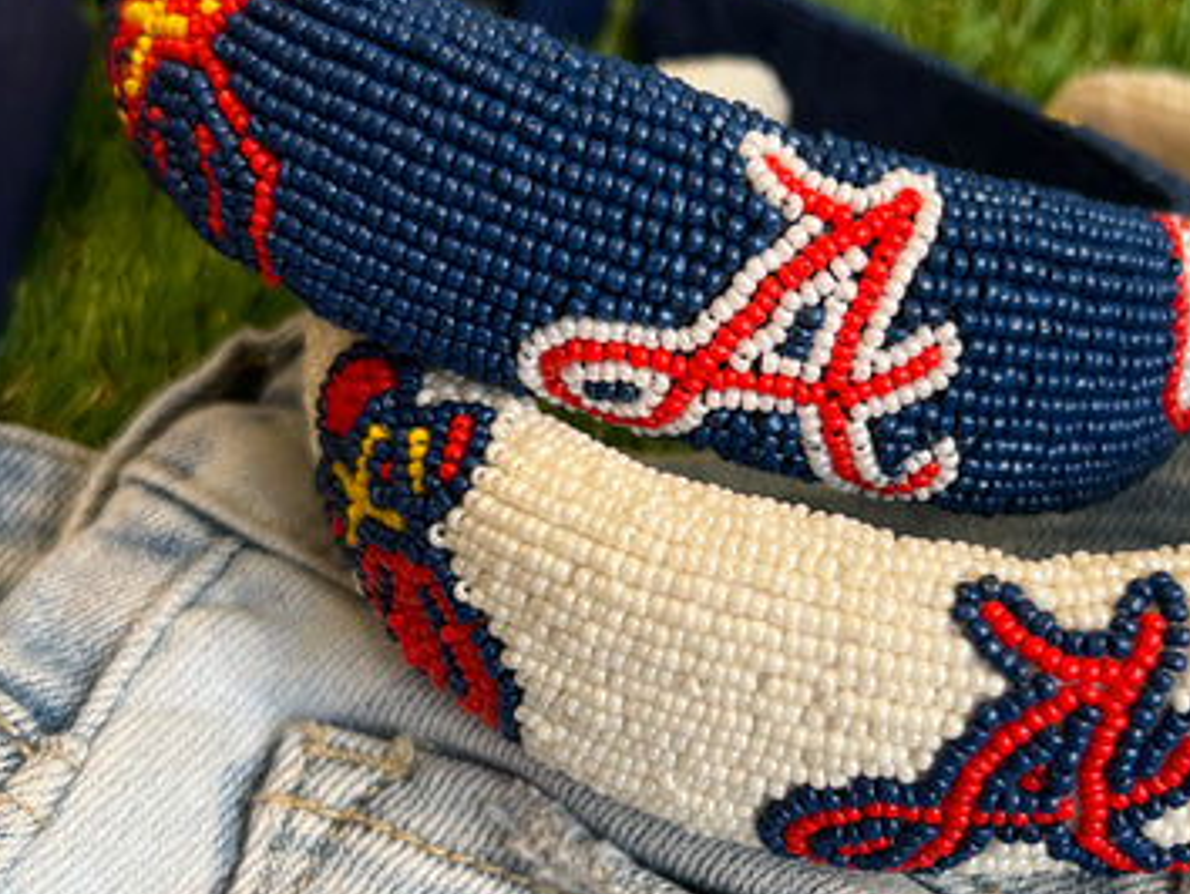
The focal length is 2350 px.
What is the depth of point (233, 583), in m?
0.282
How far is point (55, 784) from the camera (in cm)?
25.6
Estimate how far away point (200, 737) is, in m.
0.270
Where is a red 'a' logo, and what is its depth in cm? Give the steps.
Position in the image: (784, 334)
Edge pixels: (526, 388), (949, 324)
Size in the image = √((949 − 526)² + (388 − 324)²) = 428 px
Real size ≈ 4.6 cm
Distance = focal length × real size / size in the image = 2350 × 4.6 / 428 = 25.3 cm
